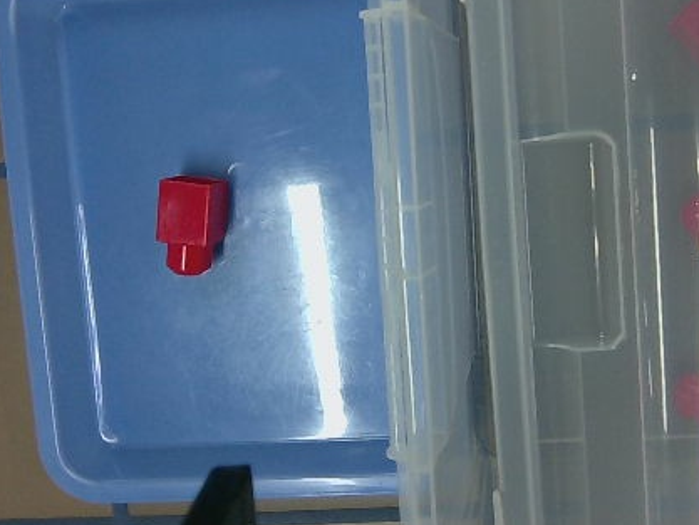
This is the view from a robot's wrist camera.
Horizontal and vertical move so the jaws point at the blue tray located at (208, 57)? Give it in centimeters.
=> That's 14.7 cm left and 11.0 cm up.
Tell me the distance from the camera to the blue tray. Give it in centimeters.
=> I'd estimate 47.7 cm.
